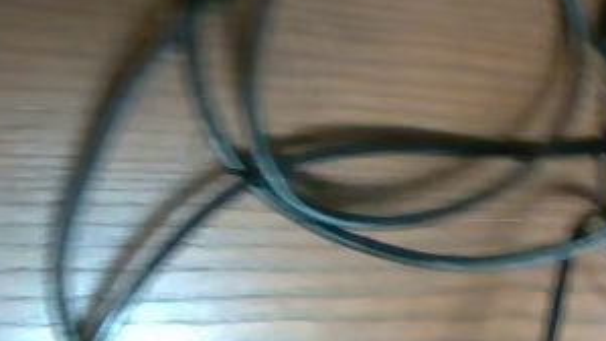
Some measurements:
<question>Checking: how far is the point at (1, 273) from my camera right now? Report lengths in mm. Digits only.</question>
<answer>169</answer>
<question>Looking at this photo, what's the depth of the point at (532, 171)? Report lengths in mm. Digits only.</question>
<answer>220</answer>
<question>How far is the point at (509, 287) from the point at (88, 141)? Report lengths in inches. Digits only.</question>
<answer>6</answer>
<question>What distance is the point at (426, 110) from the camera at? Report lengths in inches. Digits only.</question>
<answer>8</answer>
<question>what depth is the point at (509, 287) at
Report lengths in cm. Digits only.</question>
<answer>23</answer>
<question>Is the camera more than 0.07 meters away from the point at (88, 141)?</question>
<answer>yes</answer>
